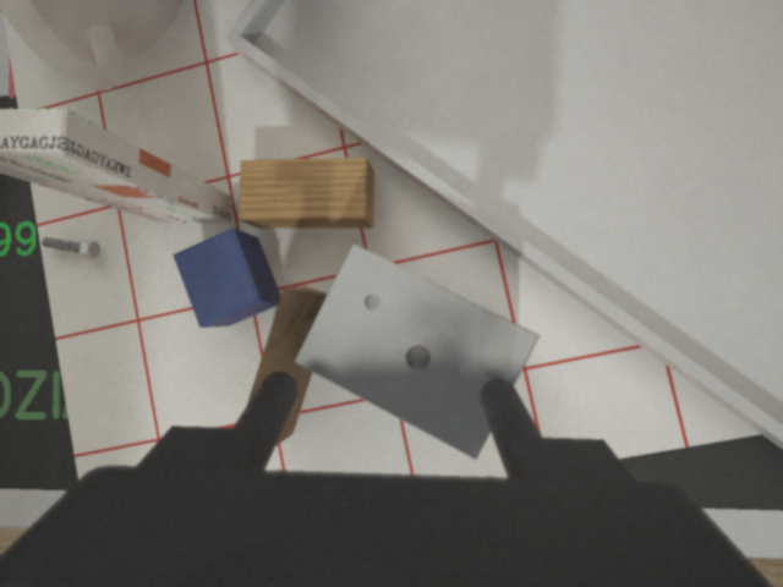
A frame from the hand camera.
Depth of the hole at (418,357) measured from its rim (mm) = 8
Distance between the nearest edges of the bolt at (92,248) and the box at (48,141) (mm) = 30
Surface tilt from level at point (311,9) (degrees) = 0
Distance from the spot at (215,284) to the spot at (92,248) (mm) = 79
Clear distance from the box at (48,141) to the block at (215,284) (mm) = 11
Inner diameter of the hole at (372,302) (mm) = 5
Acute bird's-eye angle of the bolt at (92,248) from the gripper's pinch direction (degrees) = 8
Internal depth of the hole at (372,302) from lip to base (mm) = 4
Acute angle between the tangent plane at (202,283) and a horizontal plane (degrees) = 0
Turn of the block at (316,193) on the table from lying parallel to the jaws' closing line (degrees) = 1
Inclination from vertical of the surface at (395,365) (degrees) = 90
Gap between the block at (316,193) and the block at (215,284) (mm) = 4
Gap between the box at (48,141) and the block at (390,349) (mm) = 69
